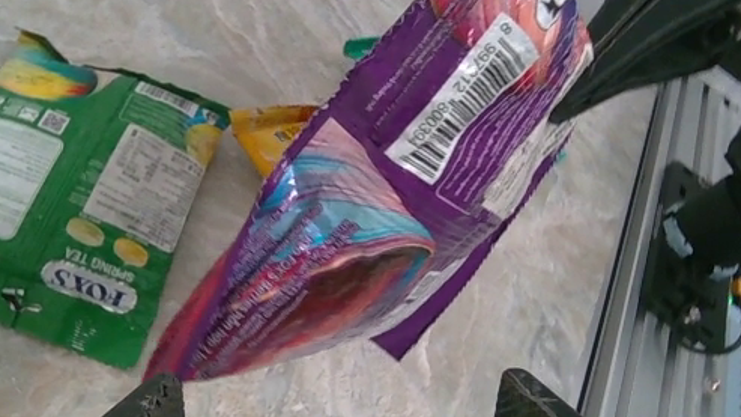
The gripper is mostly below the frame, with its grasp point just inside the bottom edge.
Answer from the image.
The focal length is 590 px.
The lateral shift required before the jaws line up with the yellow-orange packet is 0.044 meters left.
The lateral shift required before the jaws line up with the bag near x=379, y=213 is 0.009 meters right.
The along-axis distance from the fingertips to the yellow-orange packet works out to 0.274 meters.
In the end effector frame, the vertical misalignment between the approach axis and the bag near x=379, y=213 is 0.012 meters up.
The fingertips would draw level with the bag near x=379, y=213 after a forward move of 0.043 meters.
